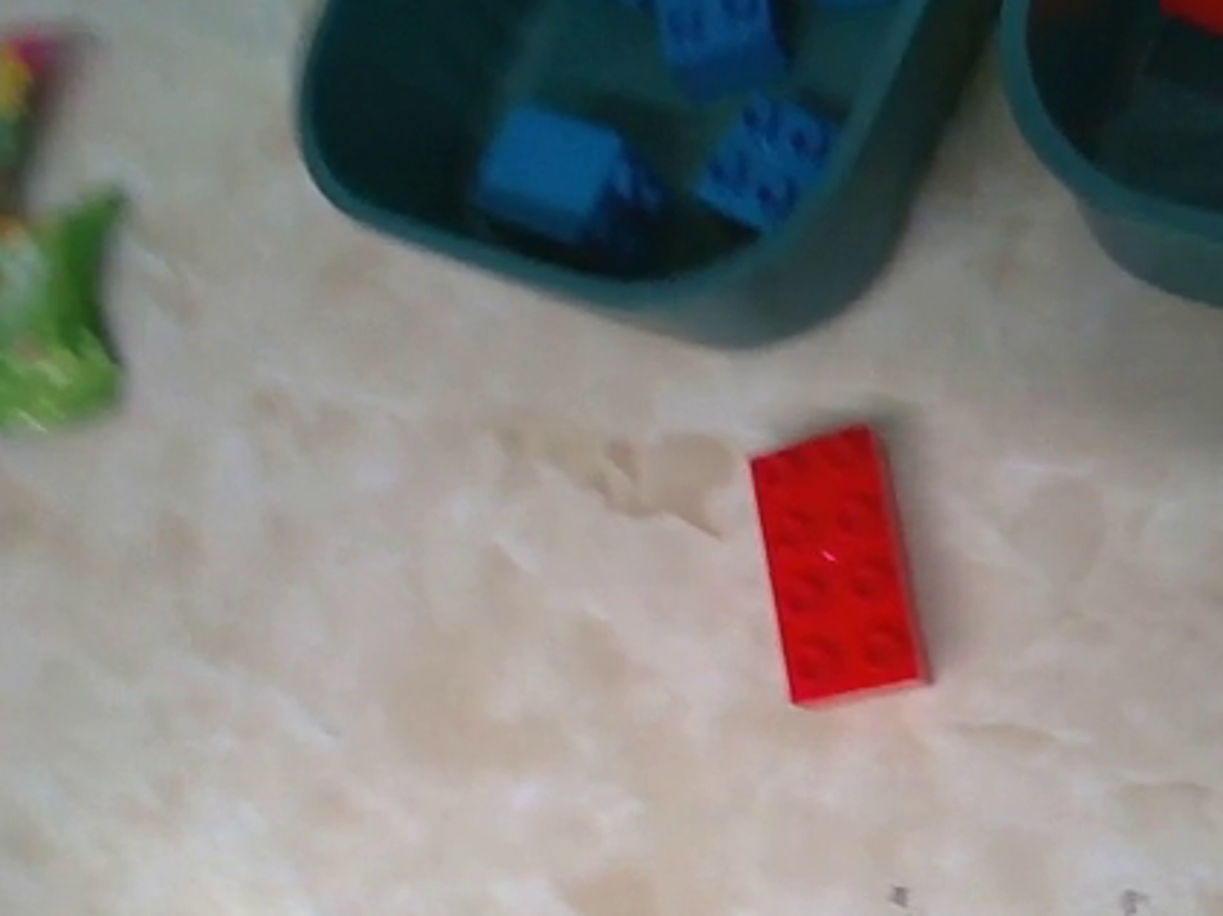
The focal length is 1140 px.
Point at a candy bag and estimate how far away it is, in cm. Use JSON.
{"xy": [39, 371], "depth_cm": 39.4}
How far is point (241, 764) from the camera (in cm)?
34.9
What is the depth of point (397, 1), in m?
0.313
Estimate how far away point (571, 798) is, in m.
0.308
